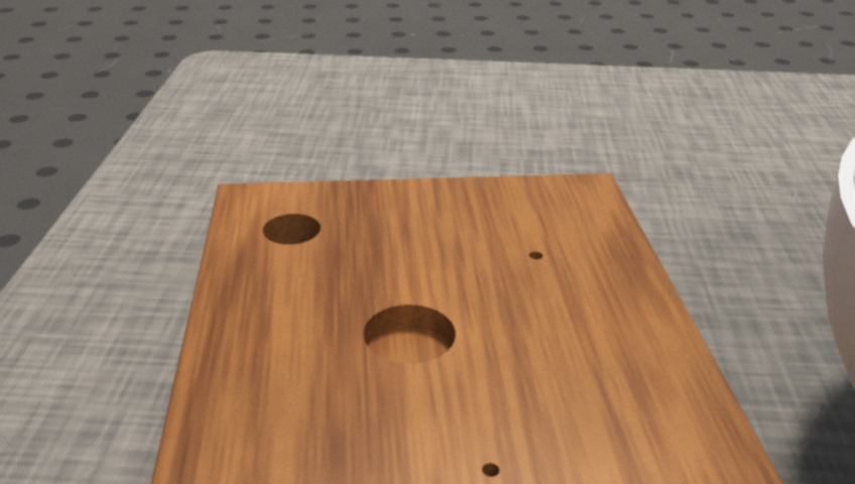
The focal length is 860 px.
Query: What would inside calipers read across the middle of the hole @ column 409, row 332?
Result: approximately 1.1in
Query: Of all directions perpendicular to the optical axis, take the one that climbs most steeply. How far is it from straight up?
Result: approximately 33°
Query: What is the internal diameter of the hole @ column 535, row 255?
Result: approximately 0.2in
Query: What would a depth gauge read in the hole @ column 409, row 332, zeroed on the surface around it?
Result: approximately 0.4in
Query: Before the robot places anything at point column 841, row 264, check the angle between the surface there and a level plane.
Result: approximately 86°
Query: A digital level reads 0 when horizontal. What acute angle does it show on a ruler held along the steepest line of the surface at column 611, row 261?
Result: approximately 0°
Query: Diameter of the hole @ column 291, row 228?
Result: approximately 0.8in
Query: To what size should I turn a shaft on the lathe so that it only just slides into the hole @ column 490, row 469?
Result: approximately 0.2in
